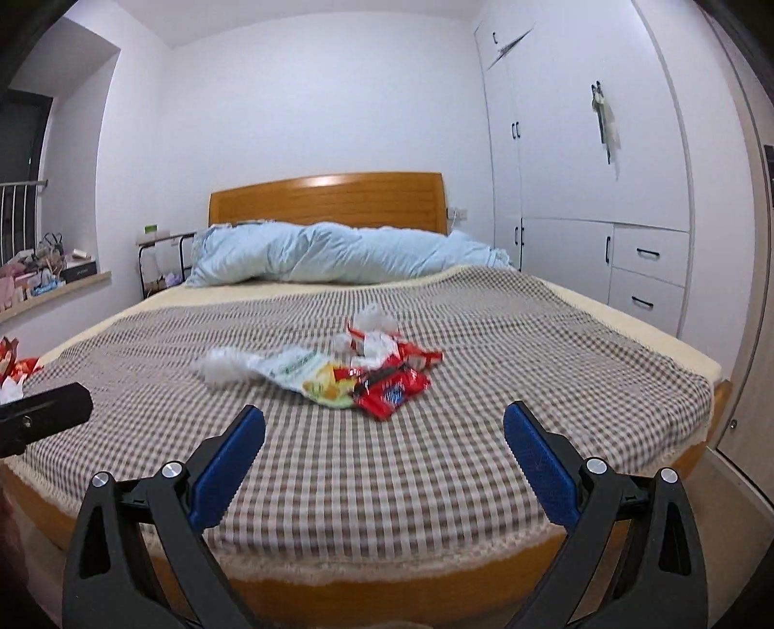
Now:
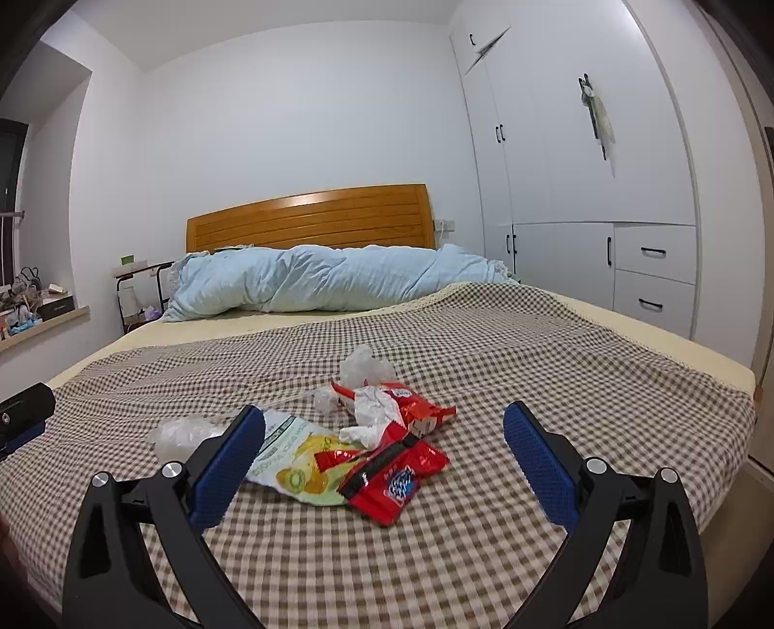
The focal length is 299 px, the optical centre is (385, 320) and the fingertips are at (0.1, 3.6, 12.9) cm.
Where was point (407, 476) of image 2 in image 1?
[399, 391]
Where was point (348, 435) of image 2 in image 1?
[357, 363]
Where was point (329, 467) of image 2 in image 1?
[342, 379]
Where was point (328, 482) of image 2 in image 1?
[340, 393]
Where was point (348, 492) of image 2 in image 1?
[355, 395]
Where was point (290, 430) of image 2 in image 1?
[313, 360]
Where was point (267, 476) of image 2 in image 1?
[295, 384]
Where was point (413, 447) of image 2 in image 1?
[405, 371]
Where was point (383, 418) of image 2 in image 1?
[385, 353]
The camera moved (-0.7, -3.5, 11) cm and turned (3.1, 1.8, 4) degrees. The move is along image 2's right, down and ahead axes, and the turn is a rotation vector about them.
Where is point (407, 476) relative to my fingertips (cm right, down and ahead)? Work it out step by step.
Match in image 1: (399, 391)
Lens distortion: too large to triangulate
Estimated depth ≈ 23.6 cm
Right of the camera ≈ 2.0 cm
Down from the camera ≈ 13.7 cm
Offset = (right, down, depth) − fingertips = (2.0, 13.7, 23.6) − (0.1, 3.6, 12.9) = (1.9, 10.1, 10.7) cm
Between the fingers? no
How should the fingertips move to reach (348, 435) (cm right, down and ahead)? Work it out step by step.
Match in image 1: (357, 363)
Lens distortion: too large to triangulate
Estimated depth ≈ 29.3 cm
Right of the camera ≈ -3.8 cm
Down from the camera ≈ 11.9 cm
Offset = (right, down, depth) − fingertips = (-3.8, 11.9, 29.3) − (0.1, 3.6, 12.9) = (-3.9, 8.3, 16.4) cm
Between the fingers? no
